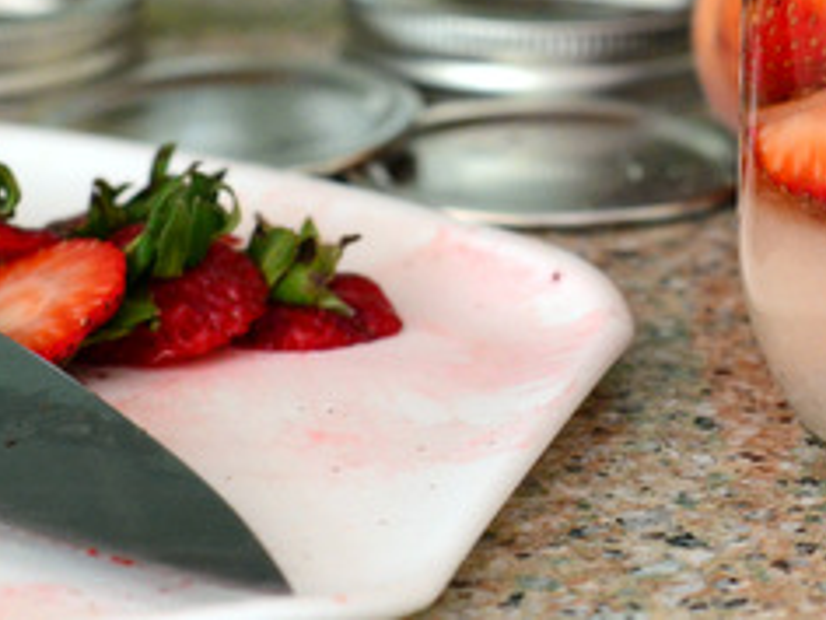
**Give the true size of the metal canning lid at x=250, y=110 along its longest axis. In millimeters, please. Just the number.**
61

